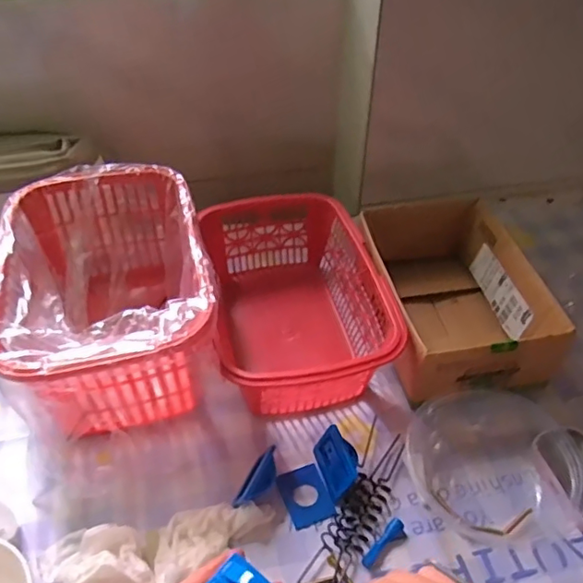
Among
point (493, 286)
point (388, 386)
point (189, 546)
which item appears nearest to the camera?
point (189, 546)

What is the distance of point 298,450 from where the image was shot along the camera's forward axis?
425mm

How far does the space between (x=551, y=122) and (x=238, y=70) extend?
14.26 inches

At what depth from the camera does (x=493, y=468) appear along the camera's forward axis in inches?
16.27

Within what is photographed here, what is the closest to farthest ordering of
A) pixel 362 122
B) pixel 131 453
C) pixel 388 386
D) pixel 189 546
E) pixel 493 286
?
pixel 189 546
pixel 131 453
pixel 388 386
pixel 493 286
pixel 362 122

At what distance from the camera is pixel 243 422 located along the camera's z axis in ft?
1.453

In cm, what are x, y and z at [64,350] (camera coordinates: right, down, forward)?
(-14.7, 3.8, 35.5)

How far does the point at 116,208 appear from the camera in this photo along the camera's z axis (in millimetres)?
520

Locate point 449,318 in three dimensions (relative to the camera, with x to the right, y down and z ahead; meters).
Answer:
(0.148, 0.026, 0.516)

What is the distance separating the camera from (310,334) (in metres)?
0.508

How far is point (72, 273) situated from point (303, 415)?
23.8cm

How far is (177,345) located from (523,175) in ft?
1.606

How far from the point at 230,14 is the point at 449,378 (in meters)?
0.440

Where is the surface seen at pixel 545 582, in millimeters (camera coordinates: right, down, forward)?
(165, 189, 357)

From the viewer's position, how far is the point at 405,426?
0.432 m

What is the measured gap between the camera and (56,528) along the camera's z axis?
0.384 metres

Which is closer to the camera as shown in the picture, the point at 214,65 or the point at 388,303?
the point at 388,303

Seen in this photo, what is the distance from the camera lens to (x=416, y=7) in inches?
19.58

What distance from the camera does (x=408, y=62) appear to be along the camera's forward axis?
523 millimetres

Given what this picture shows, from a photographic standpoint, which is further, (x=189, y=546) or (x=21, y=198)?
(x=21, y=198)

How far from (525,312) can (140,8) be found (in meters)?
0.478

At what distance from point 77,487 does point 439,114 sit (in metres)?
0.478

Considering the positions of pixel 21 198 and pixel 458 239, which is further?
pixel 458 239
